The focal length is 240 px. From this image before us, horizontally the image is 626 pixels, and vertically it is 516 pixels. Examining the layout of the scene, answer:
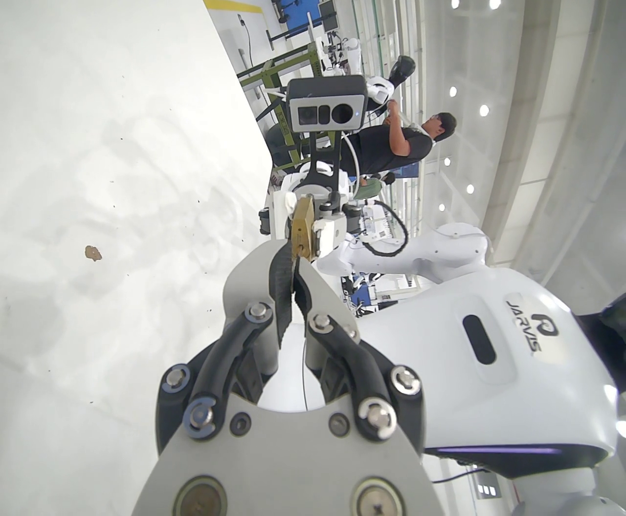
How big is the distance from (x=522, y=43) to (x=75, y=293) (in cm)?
480.7

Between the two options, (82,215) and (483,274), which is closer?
(82,215)

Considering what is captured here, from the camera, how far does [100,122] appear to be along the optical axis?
20.9 cm

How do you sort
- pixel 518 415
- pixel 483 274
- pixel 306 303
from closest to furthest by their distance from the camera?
pixel 306 303
pixel 518 415
pixel 483 274

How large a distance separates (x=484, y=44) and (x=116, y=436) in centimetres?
525.0

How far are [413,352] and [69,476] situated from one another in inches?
15.50

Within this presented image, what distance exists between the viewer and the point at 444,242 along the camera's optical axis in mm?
491

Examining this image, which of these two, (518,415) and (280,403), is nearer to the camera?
(518,415)

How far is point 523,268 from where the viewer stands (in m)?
3.858

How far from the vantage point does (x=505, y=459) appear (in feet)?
0.848

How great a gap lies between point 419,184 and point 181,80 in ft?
19.300

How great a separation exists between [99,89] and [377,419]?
1.100 ft

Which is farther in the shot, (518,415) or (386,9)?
(386,9)

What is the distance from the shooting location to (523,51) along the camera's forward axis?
261.7 centimetres

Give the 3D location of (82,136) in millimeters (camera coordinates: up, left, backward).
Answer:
(110, 188, -192)

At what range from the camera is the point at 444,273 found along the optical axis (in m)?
0.492

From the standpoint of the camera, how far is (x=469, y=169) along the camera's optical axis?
167.18 inches

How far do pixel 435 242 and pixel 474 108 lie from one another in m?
4.846

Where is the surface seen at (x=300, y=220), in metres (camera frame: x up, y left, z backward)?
(0.025, -0.002, -0.142)

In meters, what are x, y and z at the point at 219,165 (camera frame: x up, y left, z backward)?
(0.169, 0.135, -0.408)

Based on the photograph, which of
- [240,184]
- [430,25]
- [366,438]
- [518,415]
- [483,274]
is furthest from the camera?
[430,25]

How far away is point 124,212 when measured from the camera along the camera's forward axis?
22.3 cm

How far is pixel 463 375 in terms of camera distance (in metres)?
0.293
